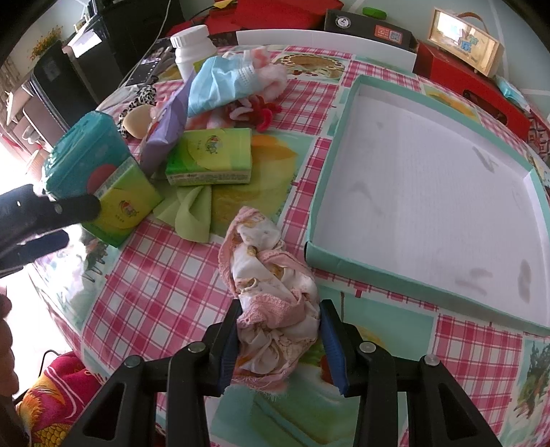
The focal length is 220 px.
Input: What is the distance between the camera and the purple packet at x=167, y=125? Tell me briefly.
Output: In this image, the depth of the purple packet at x=167, y=125 is roughly 11.8 centimetres.
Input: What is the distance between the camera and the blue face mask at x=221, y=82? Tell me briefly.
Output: In this image, the depth of the blue face mask at x=221, y=82 is roughly 16.8 centimetres.
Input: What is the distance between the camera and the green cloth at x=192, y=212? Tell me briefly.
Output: In this image, the depth of the green cloth at x=192, y=212 is roughly 15.2 centimetres.
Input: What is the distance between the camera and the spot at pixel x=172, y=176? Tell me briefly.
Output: In this image, the depth of the spot at pixel x=172, y=176 is roughly 14.9 centimetres.
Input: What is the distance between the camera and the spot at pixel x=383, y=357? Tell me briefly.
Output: In this image, the depth of the spot at pixel x=383, y=357 is roughly 6.3 centimetres.
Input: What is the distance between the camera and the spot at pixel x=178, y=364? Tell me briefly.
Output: In this image, the depth of the spot at pixel x=178, y=364 is roughly 5.9 centimetres.
